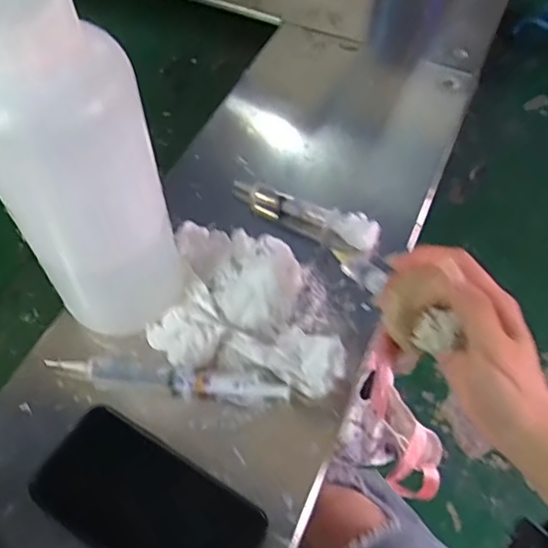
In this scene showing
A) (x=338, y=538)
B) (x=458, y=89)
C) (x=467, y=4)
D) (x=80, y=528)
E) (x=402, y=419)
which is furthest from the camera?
(x=402, y=419)

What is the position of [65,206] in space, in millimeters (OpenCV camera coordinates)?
(-119, -38, 317)

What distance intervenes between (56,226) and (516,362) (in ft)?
0.921

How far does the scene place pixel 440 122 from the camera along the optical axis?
0.567 metres

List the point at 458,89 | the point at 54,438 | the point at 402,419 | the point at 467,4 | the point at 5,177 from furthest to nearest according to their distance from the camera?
the point at 402,419, the point at 467,4, the point at 458,89, the point at 54,438, the point at 5,177

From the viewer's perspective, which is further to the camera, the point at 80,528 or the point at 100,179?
the point at 80,528

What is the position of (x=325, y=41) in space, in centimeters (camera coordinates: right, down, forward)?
(5.8, -26.5, 63.4)

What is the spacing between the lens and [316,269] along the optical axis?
47.3cm

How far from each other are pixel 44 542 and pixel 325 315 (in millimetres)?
251

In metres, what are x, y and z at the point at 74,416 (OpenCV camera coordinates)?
(-0.143, 0.102, 0.399)

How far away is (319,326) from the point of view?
44.0 cm

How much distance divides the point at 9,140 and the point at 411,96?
0.451 m

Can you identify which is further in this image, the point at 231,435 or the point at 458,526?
the point at 458,526

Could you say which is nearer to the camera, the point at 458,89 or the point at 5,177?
the point at 5,177

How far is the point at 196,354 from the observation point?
40.4 cm

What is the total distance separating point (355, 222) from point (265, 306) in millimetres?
119

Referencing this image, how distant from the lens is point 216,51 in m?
0.667

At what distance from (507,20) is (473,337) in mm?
2109

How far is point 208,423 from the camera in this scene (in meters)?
0.396

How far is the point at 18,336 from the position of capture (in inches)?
18.36

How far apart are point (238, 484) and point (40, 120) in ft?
0.847

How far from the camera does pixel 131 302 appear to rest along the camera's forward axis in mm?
414

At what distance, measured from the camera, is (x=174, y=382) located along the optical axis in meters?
0.399
